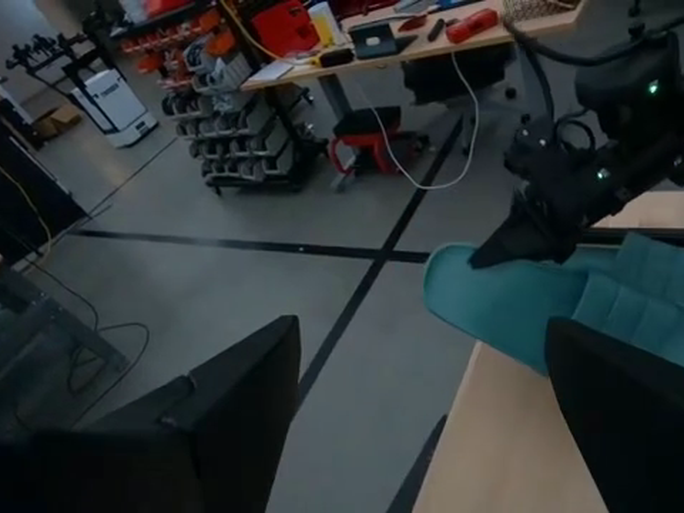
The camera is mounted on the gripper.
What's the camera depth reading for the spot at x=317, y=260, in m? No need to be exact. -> about 2.5 meters
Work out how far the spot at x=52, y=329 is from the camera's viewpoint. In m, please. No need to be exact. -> about 2.6 meters
